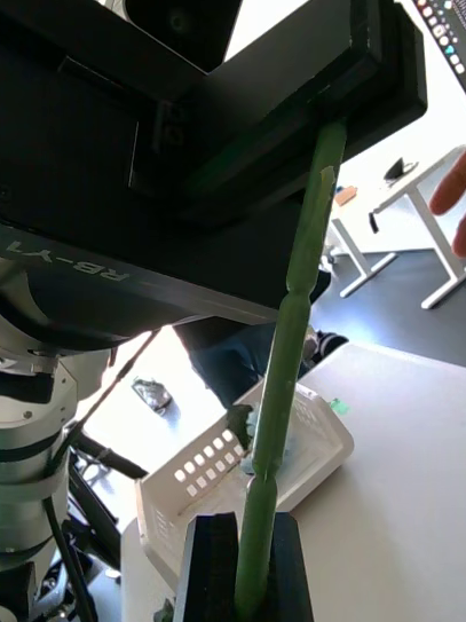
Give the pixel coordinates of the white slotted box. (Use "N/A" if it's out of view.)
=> (195, 485)
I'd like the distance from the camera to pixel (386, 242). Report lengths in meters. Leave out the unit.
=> 3.884
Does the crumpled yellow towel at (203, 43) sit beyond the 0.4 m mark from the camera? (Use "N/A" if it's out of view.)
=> N/A
